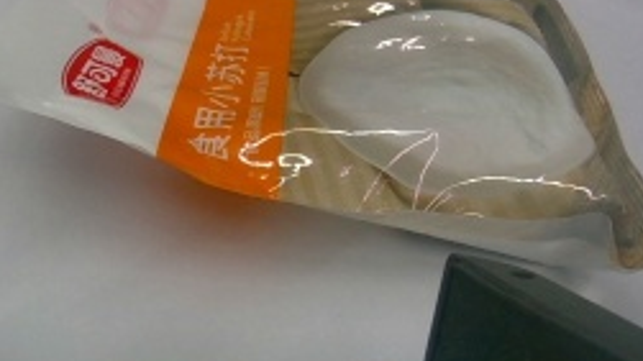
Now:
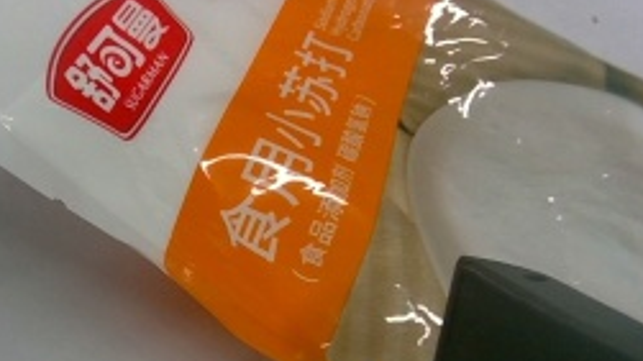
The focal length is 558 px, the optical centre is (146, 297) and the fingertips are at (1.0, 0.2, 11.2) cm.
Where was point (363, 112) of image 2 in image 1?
[263, 75]
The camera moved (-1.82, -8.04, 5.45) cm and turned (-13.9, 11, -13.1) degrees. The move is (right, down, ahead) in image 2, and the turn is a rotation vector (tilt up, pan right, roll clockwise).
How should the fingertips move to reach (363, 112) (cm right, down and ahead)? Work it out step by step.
In image 1: (263, 75)
Lens distortion: small
With the camera's turn undone = (263, 75) rotated by (13.9, -11, 13.1) degrees = (231, -65)
Shift in y = -65 - 112 = -177 px
Pixels from centre = -65 - 297 = -362 px
Depth = (focal length * move down - pixels from centre * move ahead) / shift = (558 * (-8.04) - (-362) * 5.45) / (-177) = (-4486.32 - (-1972.9)) / (-177) = -2513.42 / (-177) = 14.2 cm
Right of the camera = (x - centre x) * depth / focal length = (363 - 146) * 14.2 / 558 = 5.5 cm
Down from the camera = (y - centre y) * depth / focal length = (112 - 297) * 14.2 / 558 = -4.7 cm
Offset = (right, down, depth) - fingertips = (5.5, -4.7, 14.2) - (1.0, 0.2, 11.2) = (4.5, -4.9, 3.0) cm
Would closing now pinch that exact spot? no
